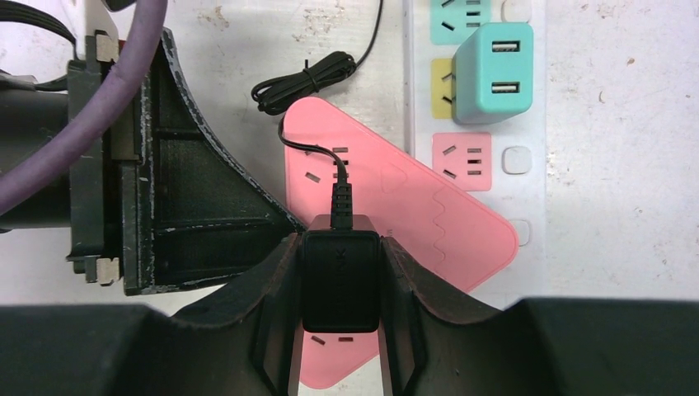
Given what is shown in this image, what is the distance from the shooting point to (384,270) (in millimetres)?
121

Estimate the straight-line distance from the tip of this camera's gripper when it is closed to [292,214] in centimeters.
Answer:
3.2

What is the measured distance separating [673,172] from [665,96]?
0.050 metres

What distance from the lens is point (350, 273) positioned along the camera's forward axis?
0.125 m

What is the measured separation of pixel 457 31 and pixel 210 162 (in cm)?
15.1

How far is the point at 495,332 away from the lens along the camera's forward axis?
1.63 inches

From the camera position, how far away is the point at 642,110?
0.228 meters

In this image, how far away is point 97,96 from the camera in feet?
0.347

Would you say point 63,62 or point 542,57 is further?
point 63,62

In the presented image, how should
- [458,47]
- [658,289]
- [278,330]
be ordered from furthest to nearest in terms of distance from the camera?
[658,289] → [458,47] → [278,330]

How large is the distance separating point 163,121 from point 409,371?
124mm

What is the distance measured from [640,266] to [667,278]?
1.9 centimetres

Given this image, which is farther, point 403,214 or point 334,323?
point 403,214

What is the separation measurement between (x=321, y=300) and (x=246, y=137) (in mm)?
148

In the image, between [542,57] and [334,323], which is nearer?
[334,323]

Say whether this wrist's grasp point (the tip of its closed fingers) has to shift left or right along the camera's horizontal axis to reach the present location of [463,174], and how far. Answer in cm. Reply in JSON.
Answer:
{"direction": "right", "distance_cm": 7.0}

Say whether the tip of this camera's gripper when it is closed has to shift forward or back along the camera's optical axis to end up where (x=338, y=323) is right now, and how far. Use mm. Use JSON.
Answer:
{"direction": "back", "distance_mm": 24}

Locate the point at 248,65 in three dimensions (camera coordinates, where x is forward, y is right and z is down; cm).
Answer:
(23.5, -6.5, -8.7)

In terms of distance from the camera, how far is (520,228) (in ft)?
0.674

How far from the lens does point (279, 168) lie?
0.238 metres

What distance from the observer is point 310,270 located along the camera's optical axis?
4.90 inches

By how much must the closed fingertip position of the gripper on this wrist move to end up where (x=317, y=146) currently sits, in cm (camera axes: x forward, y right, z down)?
(3.0, -1.1, -4.4)

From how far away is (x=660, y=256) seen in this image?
9.17 inches

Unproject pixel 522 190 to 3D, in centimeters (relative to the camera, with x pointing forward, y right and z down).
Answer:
(20.3, 10.0, -0.4)

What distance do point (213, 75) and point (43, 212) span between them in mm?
137

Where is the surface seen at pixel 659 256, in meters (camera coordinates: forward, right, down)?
(0.233, 0.207, 0.039)

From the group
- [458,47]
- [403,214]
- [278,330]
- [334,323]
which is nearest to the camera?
[278,330]
